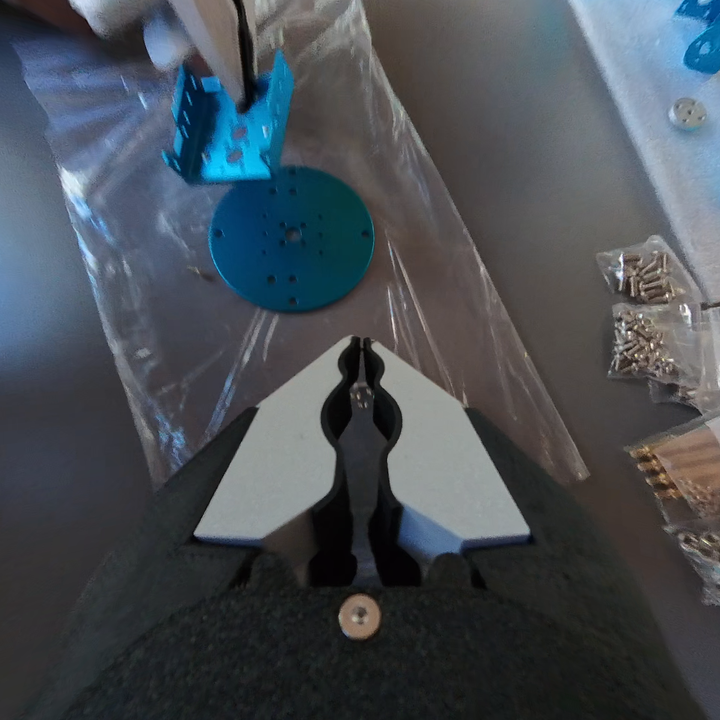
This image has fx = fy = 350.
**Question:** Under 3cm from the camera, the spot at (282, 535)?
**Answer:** no

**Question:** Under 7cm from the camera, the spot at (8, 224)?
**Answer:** no

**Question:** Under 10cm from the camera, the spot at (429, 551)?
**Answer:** yes

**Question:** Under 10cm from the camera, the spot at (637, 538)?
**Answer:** no

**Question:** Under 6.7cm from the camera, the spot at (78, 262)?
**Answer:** no

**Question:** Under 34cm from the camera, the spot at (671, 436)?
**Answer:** yes

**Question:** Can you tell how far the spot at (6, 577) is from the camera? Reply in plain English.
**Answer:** The spot at (6, 577) is at a depth of 13.0cm.

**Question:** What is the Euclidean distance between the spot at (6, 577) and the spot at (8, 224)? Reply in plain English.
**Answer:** The vector from the spot at (6, 577) to the spot at (8, 224) has a length of 15.5cm.

